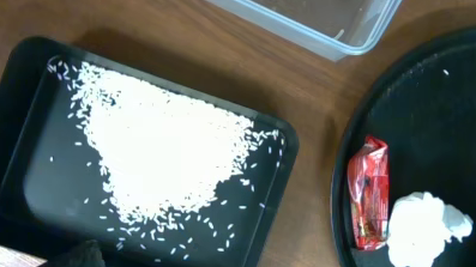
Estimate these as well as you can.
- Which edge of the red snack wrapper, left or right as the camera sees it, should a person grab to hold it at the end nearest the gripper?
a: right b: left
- b
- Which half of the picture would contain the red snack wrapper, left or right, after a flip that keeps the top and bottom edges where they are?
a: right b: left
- b
